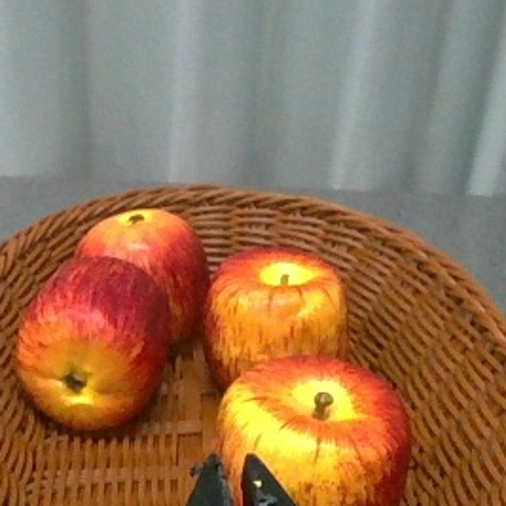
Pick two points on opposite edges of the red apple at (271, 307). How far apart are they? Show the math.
Physical size ~ 6.4 cm
Opposite edges: (203, 326), (343, 289)
Size in pixels = sqrt((343 - 203)**2 + (326 - 289)**2) = 145 px
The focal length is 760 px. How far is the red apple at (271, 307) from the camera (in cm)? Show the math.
Distance = focal length * physical size / size in pixels = 760 * 6.4 / 145 = 33.5 cm
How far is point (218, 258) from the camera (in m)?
0.451
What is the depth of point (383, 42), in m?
0.602
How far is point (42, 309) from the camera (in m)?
0.313
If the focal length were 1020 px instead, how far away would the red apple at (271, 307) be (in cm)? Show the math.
Distance = focal length * physical size / size in pixels = 1020 * 6.4 / 145 = 45.0 cm
